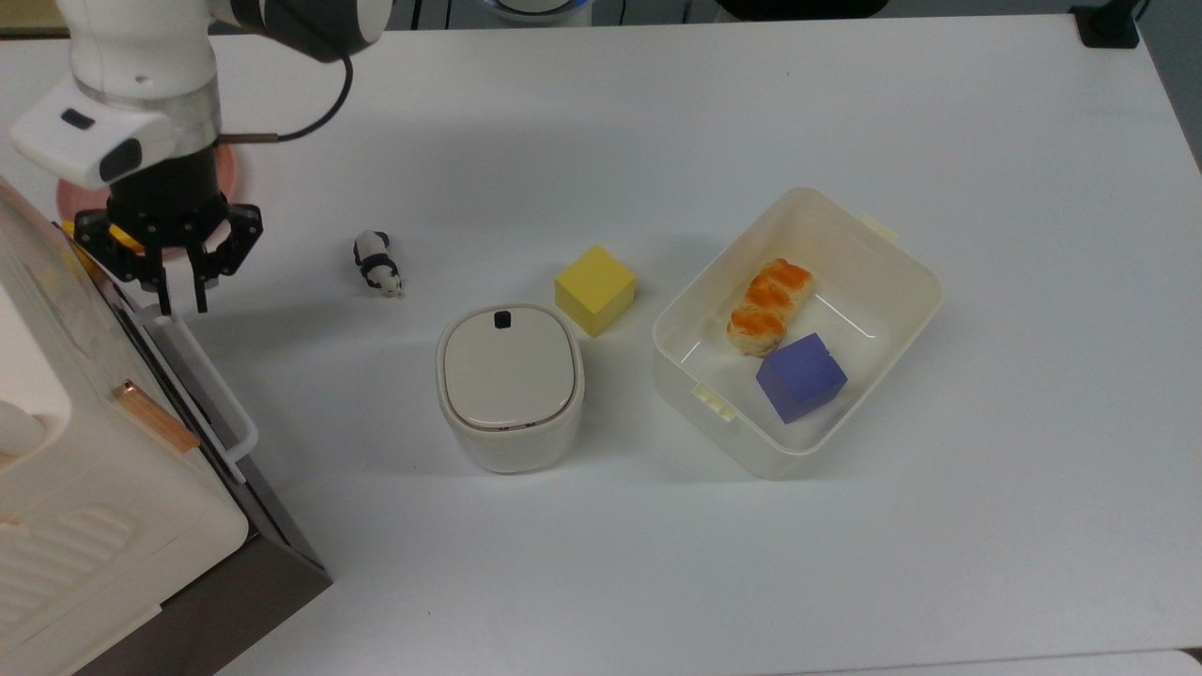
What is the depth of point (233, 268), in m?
0.694
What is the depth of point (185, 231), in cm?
64.3
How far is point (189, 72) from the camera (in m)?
0.540
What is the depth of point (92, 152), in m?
0.519
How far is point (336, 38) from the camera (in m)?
0.566
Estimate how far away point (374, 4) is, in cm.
56.6
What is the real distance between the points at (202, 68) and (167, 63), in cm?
2.6
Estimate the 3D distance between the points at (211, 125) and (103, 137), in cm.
7.4
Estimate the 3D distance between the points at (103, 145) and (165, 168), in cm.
5.9
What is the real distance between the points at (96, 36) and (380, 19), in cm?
17.4
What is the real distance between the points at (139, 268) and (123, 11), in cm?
24.2
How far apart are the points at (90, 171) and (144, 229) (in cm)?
11.7
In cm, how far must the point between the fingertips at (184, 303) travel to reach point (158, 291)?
3.4
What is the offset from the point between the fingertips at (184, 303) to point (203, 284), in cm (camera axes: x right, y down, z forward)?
2.7, -1.5, -2.2
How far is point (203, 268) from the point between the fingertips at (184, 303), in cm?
5.6
